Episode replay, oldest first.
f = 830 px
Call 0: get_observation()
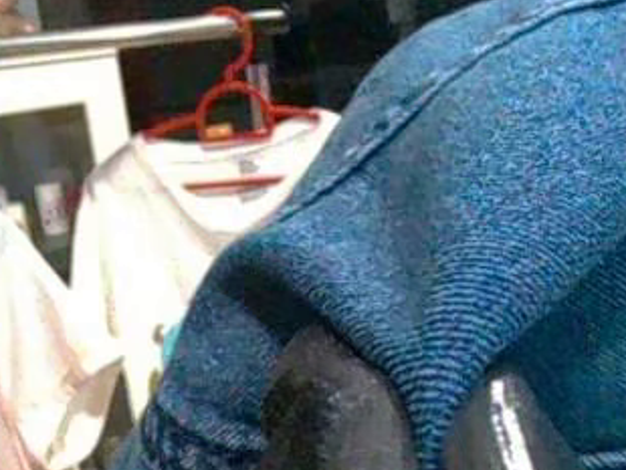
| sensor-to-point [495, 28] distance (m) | 0.125 |
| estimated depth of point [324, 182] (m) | 0.119 |
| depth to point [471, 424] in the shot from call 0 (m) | 0.072 |
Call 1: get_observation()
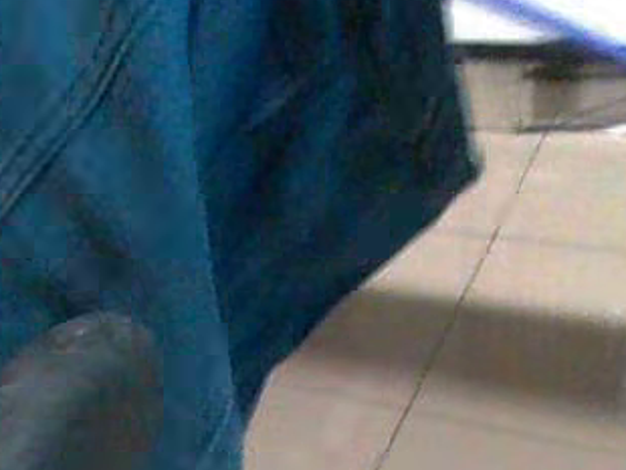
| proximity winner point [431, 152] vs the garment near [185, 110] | garment near [185, 110] |
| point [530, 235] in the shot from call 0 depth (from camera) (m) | 0.088 |
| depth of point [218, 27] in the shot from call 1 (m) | 0.284 |
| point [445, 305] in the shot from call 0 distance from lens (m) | 0.082 |
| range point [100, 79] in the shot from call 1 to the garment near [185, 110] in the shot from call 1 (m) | 0.031 |
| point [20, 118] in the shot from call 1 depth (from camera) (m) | 0.294 |
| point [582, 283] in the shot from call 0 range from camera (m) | 0.097 |
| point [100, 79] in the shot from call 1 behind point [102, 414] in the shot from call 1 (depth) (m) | 0.183 |
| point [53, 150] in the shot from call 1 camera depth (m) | 0.283 |
